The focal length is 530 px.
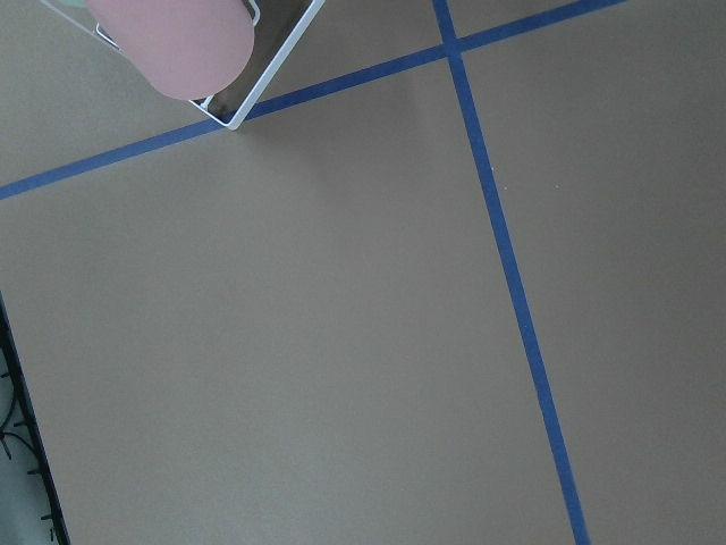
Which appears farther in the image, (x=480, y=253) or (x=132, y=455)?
(x=132, y=455)

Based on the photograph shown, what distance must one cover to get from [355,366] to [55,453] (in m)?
0.259

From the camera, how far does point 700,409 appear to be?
369 mm

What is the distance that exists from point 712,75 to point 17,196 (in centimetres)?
52.3

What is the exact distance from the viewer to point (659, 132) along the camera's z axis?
0.362 meters

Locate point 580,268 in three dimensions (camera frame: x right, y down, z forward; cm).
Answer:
(15.3, -0.5, 37.3)

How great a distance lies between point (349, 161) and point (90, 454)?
1.026 feet

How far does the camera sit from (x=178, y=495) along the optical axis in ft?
1.372

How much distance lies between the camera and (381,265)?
390mm

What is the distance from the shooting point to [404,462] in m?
0.396

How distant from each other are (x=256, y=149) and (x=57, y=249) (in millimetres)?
181

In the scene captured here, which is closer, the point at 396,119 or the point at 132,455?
the point at 396,119

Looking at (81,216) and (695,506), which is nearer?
(695,506)

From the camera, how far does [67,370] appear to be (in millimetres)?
423

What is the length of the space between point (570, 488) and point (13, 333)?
450 millimetres

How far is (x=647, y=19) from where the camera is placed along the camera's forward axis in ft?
1.176

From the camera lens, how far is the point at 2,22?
413 mm

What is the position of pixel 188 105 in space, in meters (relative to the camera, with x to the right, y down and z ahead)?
(-0.132, -0.129, 0.399)

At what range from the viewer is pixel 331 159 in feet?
1.277

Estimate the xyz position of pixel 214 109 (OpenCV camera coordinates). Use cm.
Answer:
(-11.1, -12.5, 39.6)

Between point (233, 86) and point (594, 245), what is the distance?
11.30 inches
